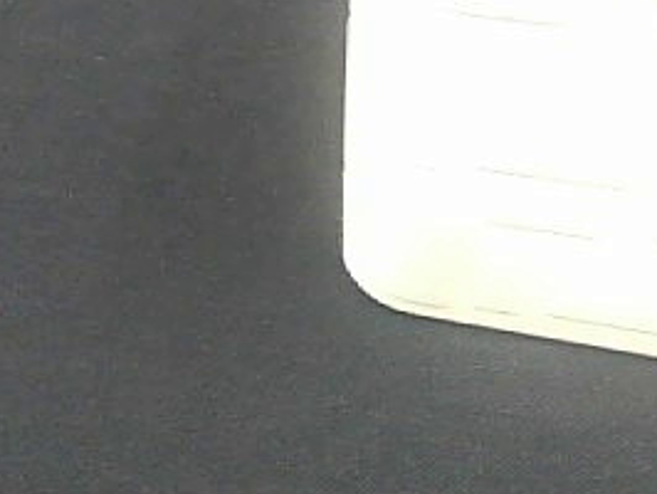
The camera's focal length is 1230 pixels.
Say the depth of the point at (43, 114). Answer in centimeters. It's roughly 51.2 centimeters from the lens.
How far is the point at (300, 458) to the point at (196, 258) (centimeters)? The distance is about 9.6 centimeters.
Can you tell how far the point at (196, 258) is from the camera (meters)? It's roughly 0.466 meters from the lens.
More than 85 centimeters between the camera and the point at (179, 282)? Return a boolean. False
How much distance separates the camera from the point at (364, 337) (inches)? 17.6 inches or so.
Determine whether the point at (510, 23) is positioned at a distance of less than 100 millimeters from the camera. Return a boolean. False
